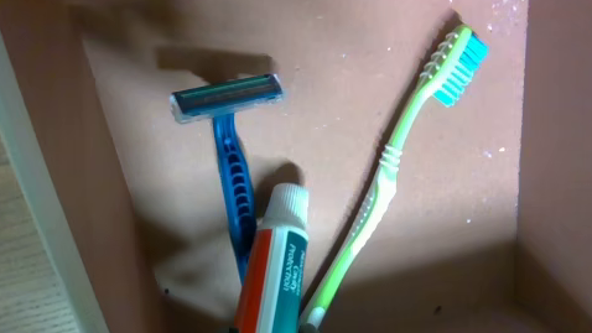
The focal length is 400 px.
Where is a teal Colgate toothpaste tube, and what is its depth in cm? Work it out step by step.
Position in the image: (266, 318)
Endpoints: (240, 301), (299, 308)
Size in the image = sqrt((299 - 240)^2 + (308 - 301)^2) = 59 px
Real size: about 2.1 cm
Depth = focal length * real size / size in the image = 400 * 2.1 / 59 = 14.2 cm
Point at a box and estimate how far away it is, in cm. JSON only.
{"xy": [486, 324], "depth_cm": 21.7}
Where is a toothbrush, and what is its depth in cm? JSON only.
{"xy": [456, 60], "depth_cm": 16.7}
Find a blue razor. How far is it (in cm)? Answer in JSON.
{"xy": [213, 102], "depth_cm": 14.7}
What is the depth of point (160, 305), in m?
0.18
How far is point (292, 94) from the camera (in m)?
0.17
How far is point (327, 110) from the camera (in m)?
0.17
